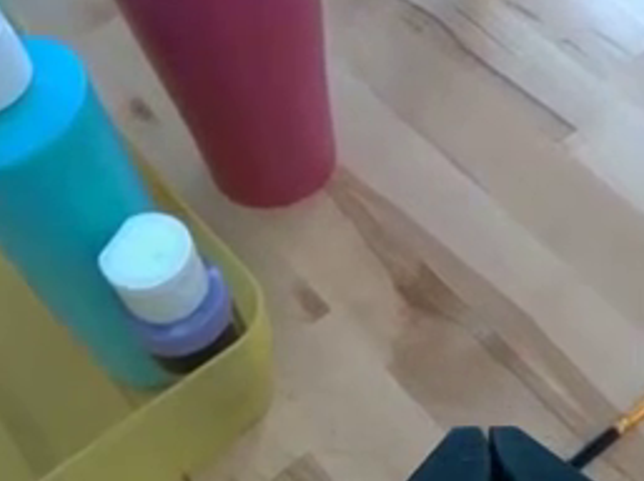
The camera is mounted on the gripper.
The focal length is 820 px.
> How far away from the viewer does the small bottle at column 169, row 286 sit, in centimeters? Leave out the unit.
23
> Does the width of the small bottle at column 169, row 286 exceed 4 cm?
No.
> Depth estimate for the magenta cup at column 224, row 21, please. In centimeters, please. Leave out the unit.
27
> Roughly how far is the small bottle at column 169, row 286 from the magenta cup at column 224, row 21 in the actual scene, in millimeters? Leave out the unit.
98
